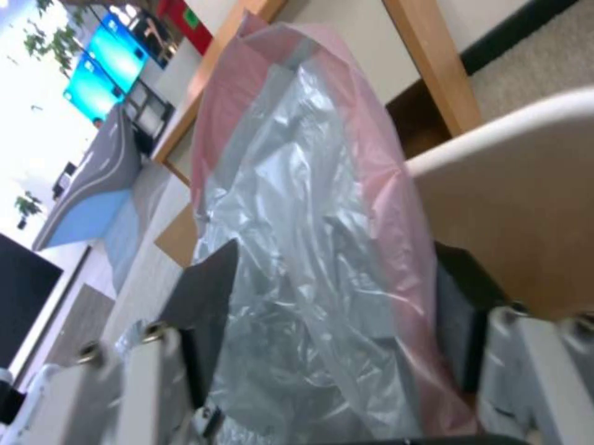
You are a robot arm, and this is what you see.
the surface at (422,47) camera range: 0.34 meters
distance camera to the surface at (120,129): 4.47 meters
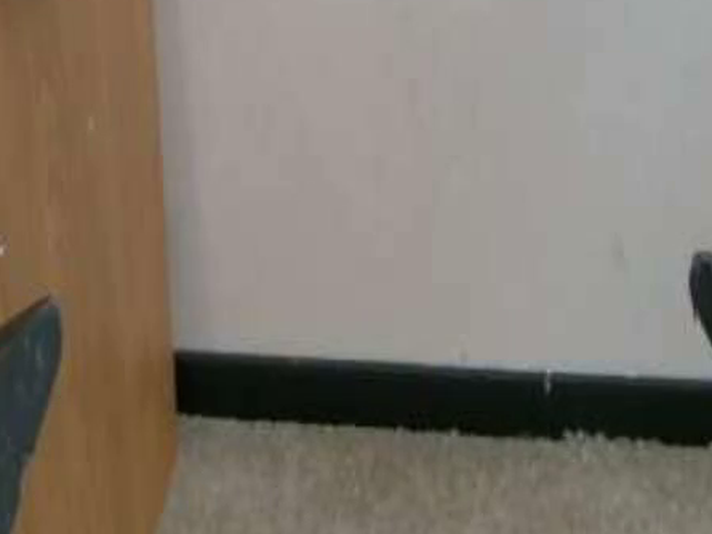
the surface at (199,3) camera range: 0.65 meters
distance camera to the surface at (485,280): 0.75 meters
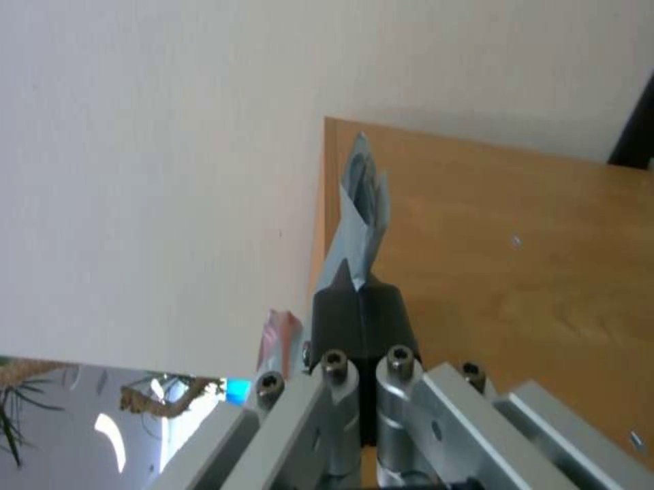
the surface at (154,316) camera range: 0.58 meters
distance camera to the surface at (387,92): 0.43 meters
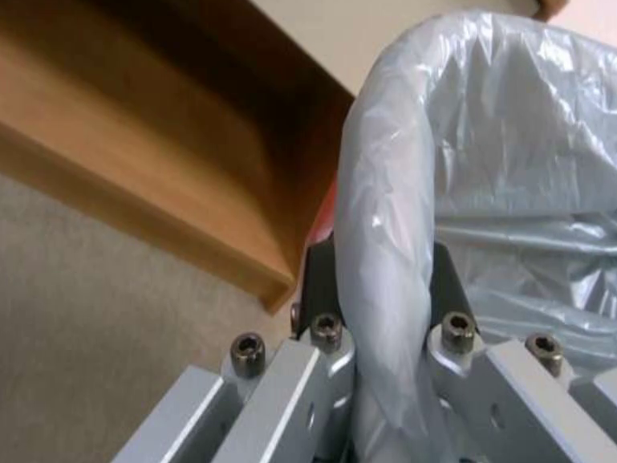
the surface at (267,76) camera range: 0.67 meters
distance camera to the surface at (83,44): 0.45 meters
